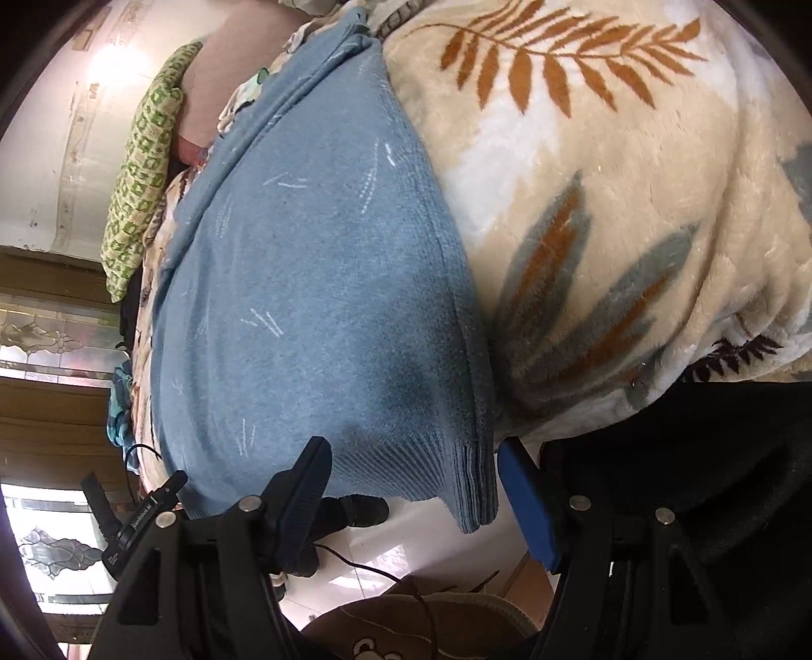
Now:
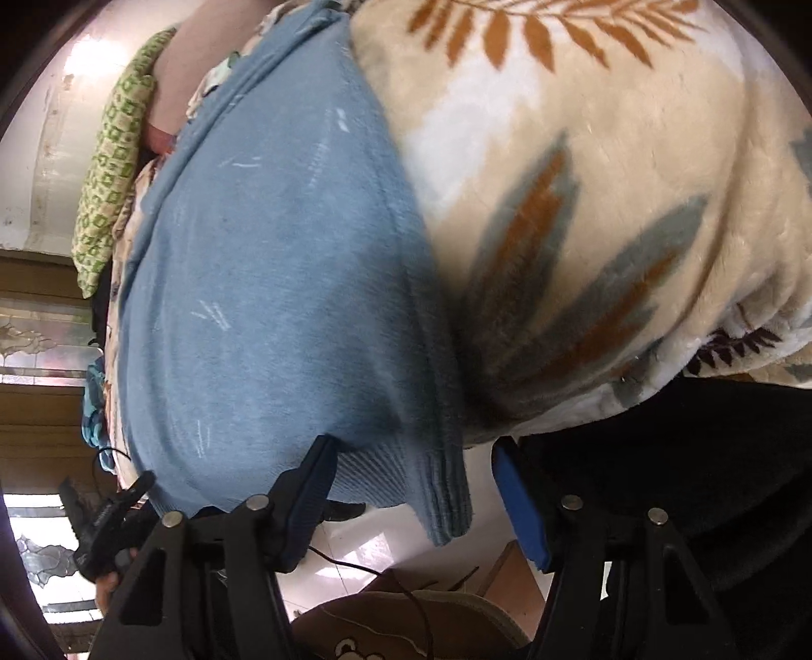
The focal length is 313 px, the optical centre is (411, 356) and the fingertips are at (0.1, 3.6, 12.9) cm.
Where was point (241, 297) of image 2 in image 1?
[296, 307]
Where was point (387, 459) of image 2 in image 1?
[425, 452]
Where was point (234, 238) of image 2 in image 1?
[286, 253]
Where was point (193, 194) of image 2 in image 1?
[236, 209]
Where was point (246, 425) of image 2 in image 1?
[295, 422]
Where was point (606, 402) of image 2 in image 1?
[620, 406]
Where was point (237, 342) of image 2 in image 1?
[291, 348]
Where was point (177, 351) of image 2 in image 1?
[223, 355]
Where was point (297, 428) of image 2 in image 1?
[345, 425]
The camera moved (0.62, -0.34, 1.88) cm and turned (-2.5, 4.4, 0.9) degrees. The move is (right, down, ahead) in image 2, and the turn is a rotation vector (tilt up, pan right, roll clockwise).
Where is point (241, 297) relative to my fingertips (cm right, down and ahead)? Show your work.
Match in image 1: (296, 307)
Lens distortion: too large to triangulate
Depth by eye ≈ 12.4 cm
Right of the camera ≈ -7.6 cm
Down from the camera ≈ -2.7 cm
From the fingertips = (right, down, depth) - fingertips = (-7.6, -2.7, 12.4) - (0.1, 3.6, 12.9) = (-7.7, -6.3, -0.5) cm
Would the fingertips close on that exact spot? no
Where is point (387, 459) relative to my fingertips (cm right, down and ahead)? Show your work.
Match in image 1: (425, 452)
Lens distortion: small
With the camera's turn undone = (425, 452) rotated by (2.5, -4.4, -0.9) degrees = (402, 437)
Disparity in y = 437 - 459 = -22 px
Pixels from centre = 437 - 356 = 81 px
Depth = (focal length * move down - pixels from centre * move ahead) / disparity = (313 * (-0.34) - 81 * 1.88) / (-22) = (-106.42 - 152.28) / (-22) = -258.7 / (-22) = 11.8 cm
Right of the camera ≈ -0.9 cm
Down from the camera ≈ 4.0 cm
From the fingertips = (right, down, depth) - fingertips = (-0.9, 4.0, 11.8) - (0.1, 3.6, 12.9) = (-1.0, 0.4, -1.1) cm
Would the fingertips close on that exact spot? yes
